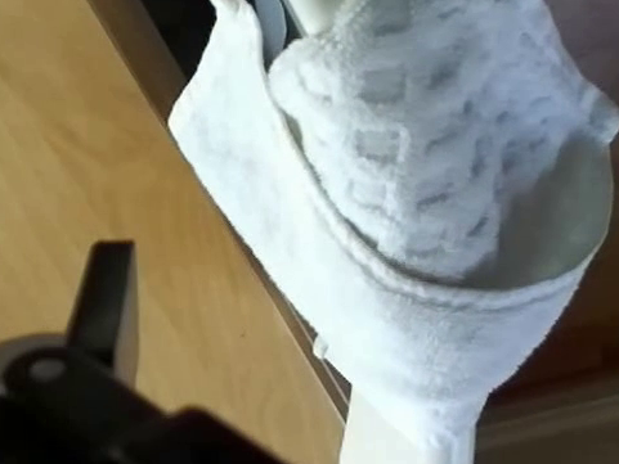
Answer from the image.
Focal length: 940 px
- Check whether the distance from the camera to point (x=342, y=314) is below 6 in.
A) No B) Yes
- A
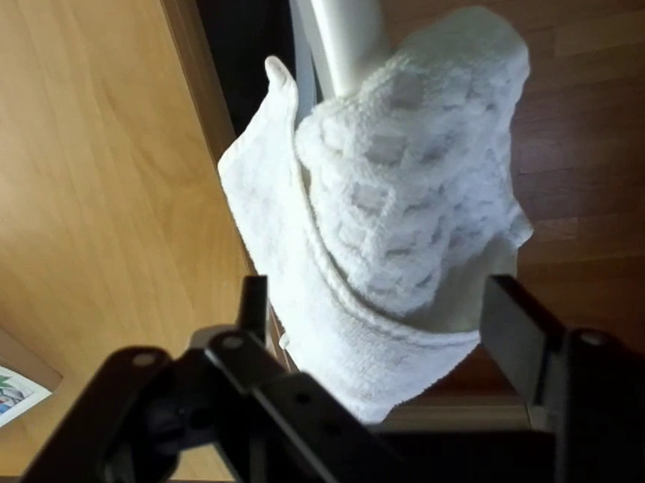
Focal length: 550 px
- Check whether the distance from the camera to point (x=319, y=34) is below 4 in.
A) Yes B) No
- B
